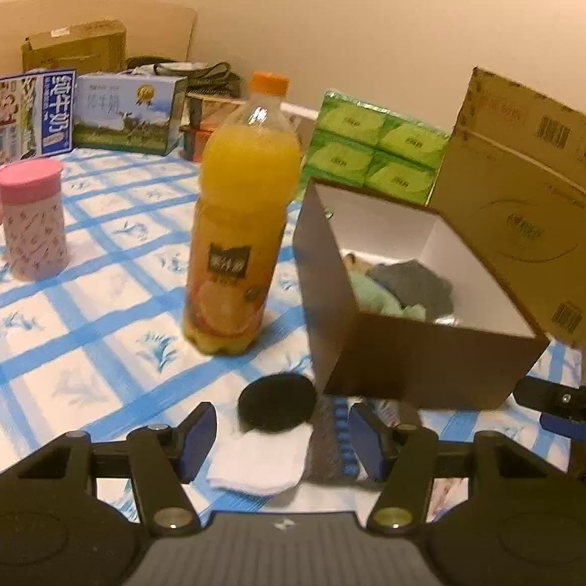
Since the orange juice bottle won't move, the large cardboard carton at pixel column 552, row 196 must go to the left in the image to meet it.
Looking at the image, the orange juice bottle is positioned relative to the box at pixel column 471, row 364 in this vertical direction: up.
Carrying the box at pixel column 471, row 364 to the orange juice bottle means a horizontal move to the left in the frame.
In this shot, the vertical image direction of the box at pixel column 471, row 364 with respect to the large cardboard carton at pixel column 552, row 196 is down.
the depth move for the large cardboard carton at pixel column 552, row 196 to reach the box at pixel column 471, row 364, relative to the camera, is closer
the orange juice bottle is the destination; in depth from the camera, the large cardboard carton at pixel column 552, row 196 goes closer
